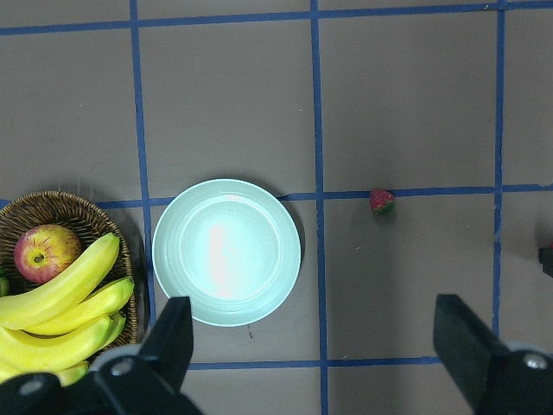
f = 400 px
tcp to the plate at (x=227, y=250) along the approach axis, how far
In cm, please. 37.7 cm.
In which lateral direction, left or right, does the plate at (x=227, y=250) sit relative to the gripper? Left!
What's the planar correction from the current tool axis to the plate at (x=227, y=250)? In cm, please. 9.6 cm to the left, then 10.2 cm down.
